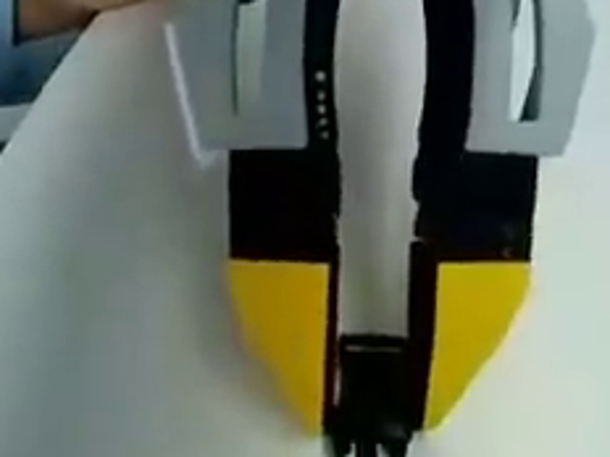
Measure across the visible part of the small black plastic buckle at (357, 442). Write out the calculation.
Real span ≈ 1.9 cm
Endpoints: (329, 442), (408, 442)
Span in the image = 408 − 329 = 79 px
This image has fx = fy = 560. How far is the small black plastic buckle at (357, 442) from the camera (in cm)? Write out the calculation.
Distance from the camera = focal length × real span / span in the image = 560 × 1.9 / 79 = 13.5 cm
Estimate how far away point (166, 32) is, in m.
0.224
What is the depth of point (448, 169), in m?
0.103
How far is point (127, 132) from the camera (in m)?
0.189
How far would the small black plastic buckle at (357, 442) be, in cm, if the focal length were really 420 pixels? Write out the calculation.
Distance from the camera = focal length × real span / span in the image = 420 × 1.9 / 79 = 10.1 cm
